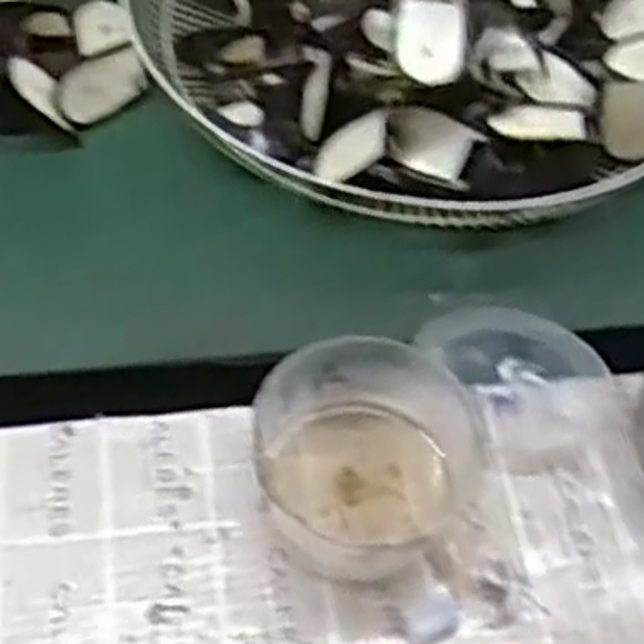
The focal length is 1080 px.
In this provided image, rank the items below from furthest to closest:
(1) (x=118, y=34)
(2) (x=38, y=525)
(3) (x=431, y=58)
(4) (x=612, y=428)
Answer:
1. (1) (x=118, y=34)
2. (3) (x=431, y=58)
3. (4) (x=612, y=428)
4. (2) (x=38, y=525)

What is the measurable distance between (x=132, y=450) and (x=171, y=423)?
3.0 cm

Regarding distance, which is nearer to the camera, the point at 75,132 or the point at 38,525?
the point at 38,525

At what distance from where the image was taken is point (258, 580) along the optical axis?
22.21 inches

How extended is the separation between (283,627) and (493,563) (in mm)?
115

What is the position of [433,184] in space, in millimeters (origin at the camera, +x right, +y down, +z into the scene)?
(75, -92, 719)

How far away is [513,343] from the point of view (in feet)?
2.186

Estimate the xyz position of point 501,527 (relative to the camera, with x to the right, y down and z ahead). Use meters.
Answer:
(0.098, 0.112, 0.596)

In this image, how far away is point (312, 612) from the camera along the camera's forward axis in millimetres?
556

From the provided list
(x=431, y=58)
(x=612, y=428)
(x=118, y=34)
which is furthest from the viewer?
(x=118, y=34)

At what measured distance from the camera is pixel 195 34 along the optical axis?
0.796 m

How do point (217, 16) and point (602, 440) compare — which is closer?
point (602, 440)

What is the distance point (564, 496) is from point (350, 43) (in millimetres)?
337

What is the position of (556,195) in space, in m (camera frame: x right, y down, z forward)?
(0.153, -0.083, 0.704)

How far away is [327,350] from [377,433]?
0.061m

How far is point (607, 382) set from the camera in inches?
25.60

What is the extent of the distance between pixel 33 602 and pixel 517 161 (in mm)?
405

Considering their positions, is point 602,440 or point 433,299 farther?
point 433,299

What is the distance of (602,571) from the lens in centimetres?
58.7

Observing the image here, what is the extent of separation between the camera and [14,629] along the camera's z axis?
0.537 metres

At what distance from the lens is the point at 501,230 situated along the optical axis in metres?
0.715

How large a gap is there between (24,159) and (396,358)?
33.5 centimetres

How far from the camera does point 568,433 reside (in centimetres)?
62.0
